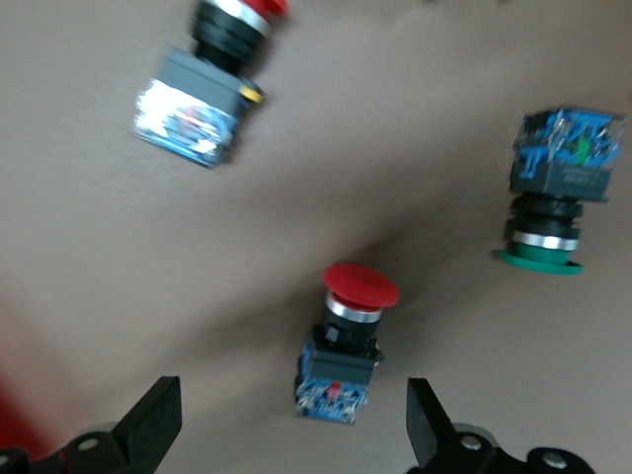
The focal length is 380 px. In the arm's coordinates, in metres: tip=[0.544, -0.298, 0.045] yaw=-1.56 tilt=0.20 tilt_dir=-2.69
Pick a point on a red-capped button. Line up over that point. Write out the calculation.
Red-capped button: at (365, 290)
Spot straight below the gripper: (292, 331)
Error right in the picture ≈ 0.035 m
Error up in the picture ≈ 0.033 m
Picture right, in the arm's axes = (cos(yaw), sin(yaw)) = (cos(-1.56), sin(-1.56)) = (0.011, -1.000)
Picture up, in the arm's axes = (-sin(yaw), cos(yaw)) = (1.000, 0.011)
Move = error right · picture right + error up · picture up = 0.035 · (0.011, -1.000) + 0.033 · (1.000, 0.011) = (0.033, -0.035) m
Target = tip + move = (0.544, -0.298) + (0.033, -0.035) = (0.577, -0.333) m
Length of the move = √(0.033² + (-0.035)²) = 0.048 m
Lined up before moving (within 0.02 m)? 0.048 ≥ 0.02, so no
